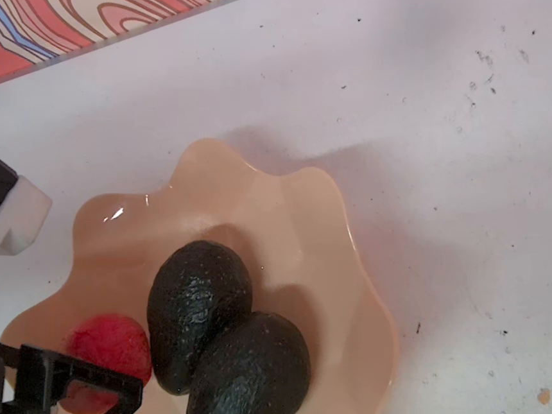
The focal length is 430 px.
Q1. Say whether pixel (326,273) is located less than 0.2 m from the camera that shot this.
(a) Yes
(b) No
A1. (b)

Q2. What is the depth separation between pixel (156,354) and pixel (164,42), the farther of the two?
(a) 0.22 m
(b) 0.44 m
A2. (a)

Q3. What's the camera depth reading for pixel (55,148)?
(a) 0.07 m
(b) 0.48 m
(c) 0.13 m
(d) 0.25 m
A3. (b)

